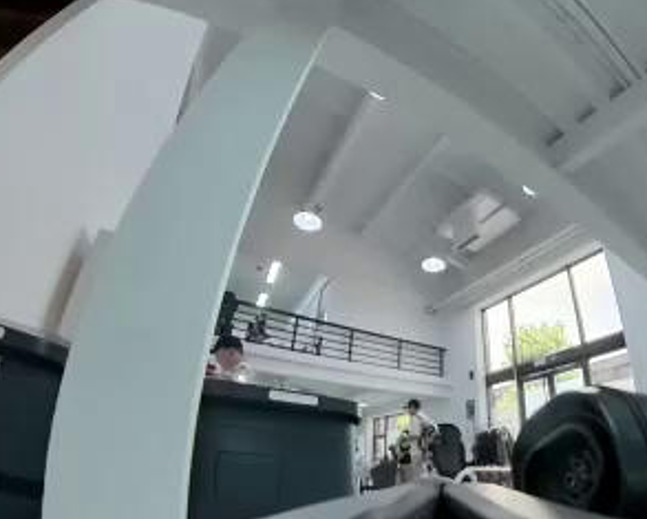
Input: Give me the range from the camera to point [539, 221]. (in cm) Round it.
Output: 505 cm.
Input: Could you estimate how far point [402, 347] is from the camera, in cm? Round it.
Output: 683 cm.
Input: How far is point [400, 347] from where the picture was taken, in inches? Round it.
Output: 268 in.
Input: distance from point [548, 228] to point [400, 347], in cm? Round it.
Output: 387 cm.
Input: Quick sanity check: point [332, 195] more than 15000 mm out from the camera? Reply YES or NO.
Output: NO.
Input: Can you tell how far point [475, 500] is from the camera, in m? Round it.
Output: 0.07 m.
